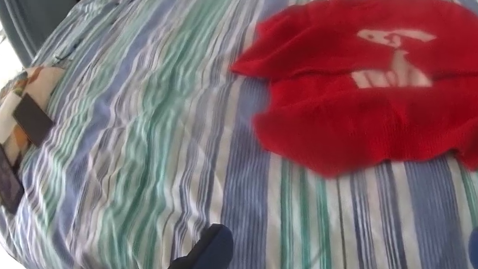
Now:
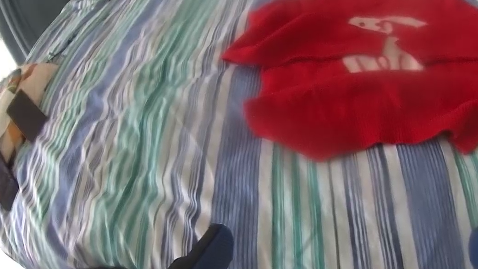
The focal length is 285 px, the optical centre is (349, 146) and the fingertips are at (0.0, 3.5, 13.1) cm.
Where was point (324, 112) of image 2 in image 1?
[333, 128]
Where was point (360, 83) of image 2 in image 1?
[369, 98]
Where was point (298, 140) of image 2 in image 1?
[306, 155]
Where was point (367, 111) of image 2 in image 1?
[376, 127]
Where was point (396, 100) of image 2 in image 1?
[404, 116]
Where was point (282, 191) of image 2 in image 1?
[291, 206]
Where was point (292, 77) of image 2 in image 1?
[300, 91]
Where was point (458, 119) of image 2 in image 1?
[465, 136]
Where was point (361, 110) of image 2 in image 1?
[370, 126]
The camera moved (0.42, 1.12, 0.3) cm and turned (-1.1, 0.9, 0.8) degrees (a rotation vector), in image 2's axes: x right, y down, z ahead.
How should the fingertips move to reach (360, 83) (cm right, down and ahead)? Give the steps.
Match in image 1: (369, 98)
Lens distortion: small
With the camera's turn undone = (369, 98) rotated by (1.1, -0.9, -0.8) degrees = (364, 92)
Parallax in y = 92 - 83 = 9 px, too small to triangulate
Estimated depth ≈ 32.8 cm
Right of the camera ≈ 1.3 cm
Down from the camera ≈ -7.4 cm
Offset = (right, down, depth) - fingertips = (1.3, -7.4, 32.8) - (0.0, 3.5, 13.1) = (1.3, -10.9, 19.7) cm
Would the fingertips close on that exact spot? no
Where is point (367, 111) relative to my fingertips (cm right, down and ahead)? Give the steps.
Match in image 1: (376, 127)
Lens distortion: small
With the camera's turn undone = (376, 127) rotated by (1.1, -0.9, -0.8) degrees = (371, 121)
Parallax in y = 121 - 111 = 10 px
Pixels from centre = 121 - 146 = -25 px
Depth = (focal length × move down - pixels from centre × move ahead) / parallax = (285 × 1.12 - (-25) × 0.3) / 10 = (319.2 - (-7.5)) / 10 = 326.7 / 10 = 32.7 cm
Right of the camera = (x - centre x) × depth / focal length = (367 - 349) × 32.7 / 285 = 2.1 cm
Down from the camera = (y - centre y) × depth / focal length = (111 - 146) × 32.7 / 285 = -4.0 cm
Offset = (right, down, depth) - fingertips = (2.1, -4.0, 32.7) - (0.0, 3.5, 13.1) = (2.1, -7.5, 19.6) cm
Would the fingertips close on that exact spot? no
